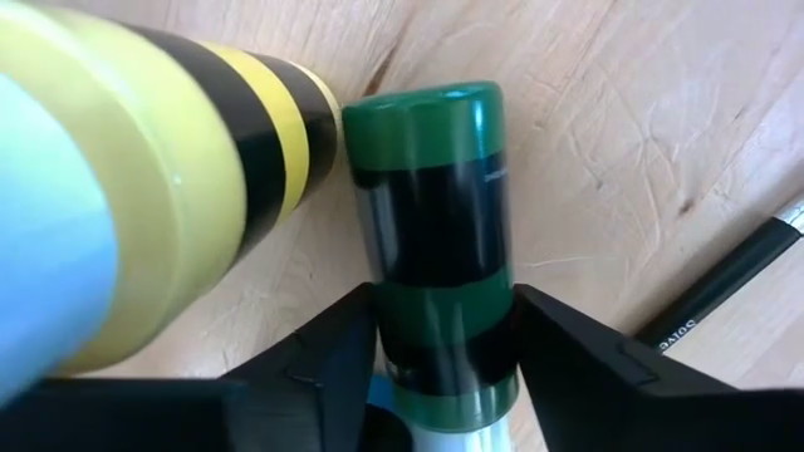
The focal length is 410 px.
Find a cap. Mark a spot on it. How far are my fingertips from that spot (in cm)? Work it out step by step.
Where the fingertips would meet: pixel (443, 301), depth ≈ 11.0 cm
Cap: pixel (431, 127), depth ≈ 7.4 cm
Forward = object depth − fingertip depth = 7.4 − 11.0 = -3.6 cm
Right of the fingertips ≈ -0.5 cm
Down from the fingertips ≈ -3.8 cm
Straight-line distance = √(forward² + right² + down²) = √((-3.6)² + (-0.5)² + (-3.8)²) = 5.3 cm
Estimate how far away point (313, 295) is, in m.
0.117
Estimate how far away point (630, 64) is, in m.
0.096
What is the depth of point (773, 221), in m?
0.105
